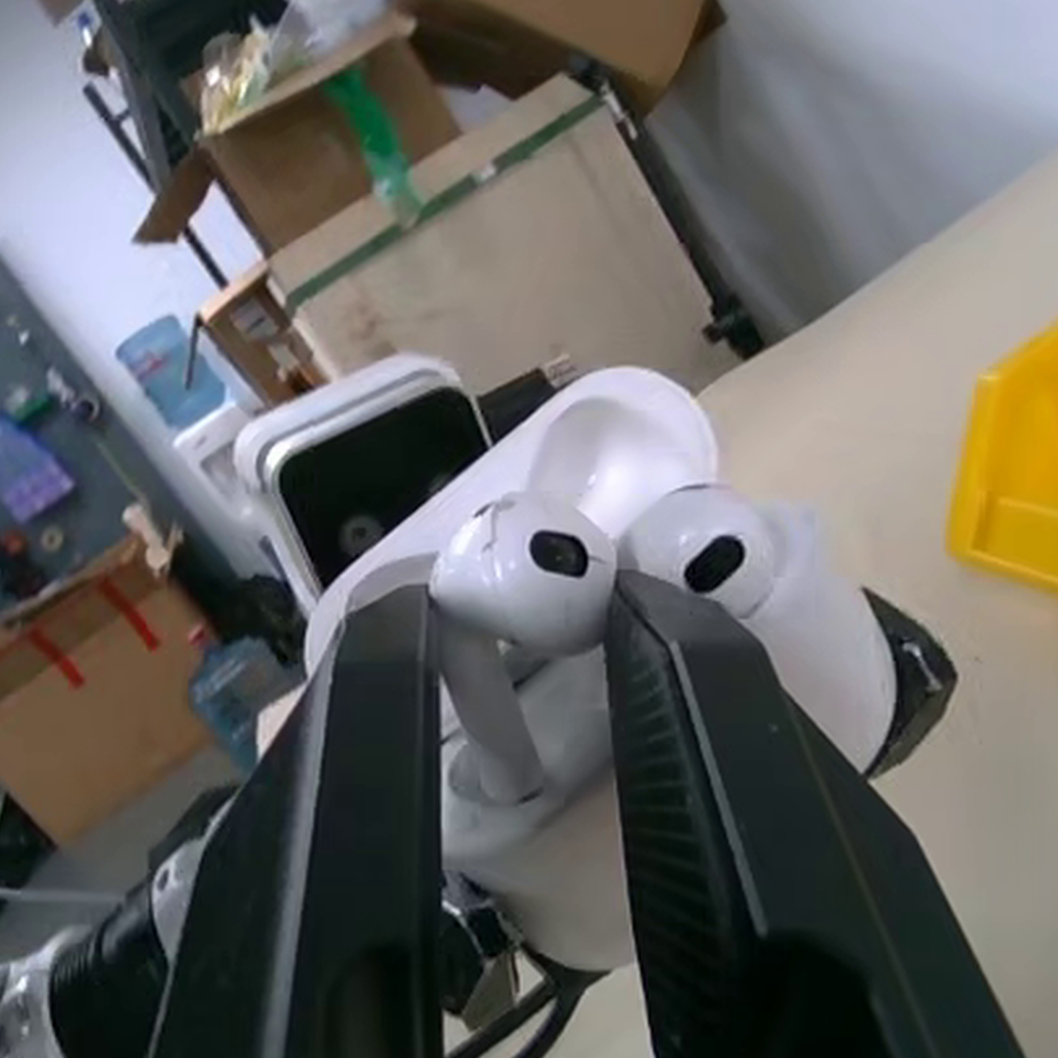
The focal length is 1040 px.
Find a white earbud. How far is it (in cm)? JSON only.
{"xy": [523, 576], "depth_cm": 9.5}
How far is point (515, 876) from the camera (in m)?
0.112
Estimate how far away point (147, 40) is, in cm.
118.8
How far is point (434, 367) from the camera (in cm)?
20.5
